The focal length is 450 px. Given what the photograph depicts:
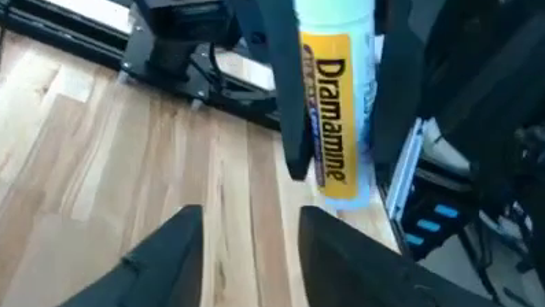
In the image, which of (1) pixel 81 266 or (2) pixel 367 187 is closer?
(2) pixel 367 187

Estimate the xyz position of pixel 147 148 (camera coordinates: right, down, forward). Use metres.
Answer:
(-0.149, -0.006, 0.515)

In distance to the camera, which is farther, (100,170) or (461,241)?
(461,241)

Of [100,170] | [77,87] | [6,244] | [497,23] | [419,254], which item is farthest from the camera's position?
[419,254]

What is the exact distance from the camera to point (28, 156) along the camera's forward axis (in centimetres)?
42.0

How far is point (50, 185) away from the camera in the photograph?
0.41 metres

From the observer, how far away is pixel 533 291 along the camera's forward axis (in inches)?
93.10

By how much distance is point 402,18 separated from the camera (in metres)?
0.14

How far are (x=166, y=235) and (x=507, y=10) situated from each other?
156mm

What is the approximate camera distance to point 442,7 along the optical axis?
0.467 feet

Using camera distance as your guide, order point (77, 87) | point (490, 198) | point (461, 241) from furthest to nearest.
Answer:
point (461, 241) → point (490, 198) → point (77, 87)

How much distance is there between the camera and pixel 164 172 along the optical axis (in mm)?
503

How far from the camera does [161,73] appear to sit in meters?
0.60

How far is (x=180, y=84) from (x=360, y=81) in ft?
1.65

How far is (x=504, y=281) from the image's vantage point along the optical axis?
2.28 meters

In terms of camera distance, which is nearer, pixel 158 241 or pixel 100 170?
pixel 158 241

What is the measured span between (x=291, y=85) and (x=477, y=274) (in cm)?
235.2

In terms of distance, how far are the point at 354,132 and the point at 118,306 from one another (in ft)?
0.30

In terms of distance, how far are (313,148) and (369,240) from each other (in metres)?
0.06

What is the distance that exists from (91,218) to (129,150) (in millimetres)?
112

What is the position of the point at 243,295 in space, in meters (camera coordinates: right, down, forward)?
(-0.029, 0.140, 0.440)

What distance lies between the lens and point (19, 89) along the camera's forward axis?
1.564 ft

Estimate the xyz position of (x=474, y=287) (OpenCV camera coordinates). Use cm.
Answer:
(90.2, 60.5, 212.6)
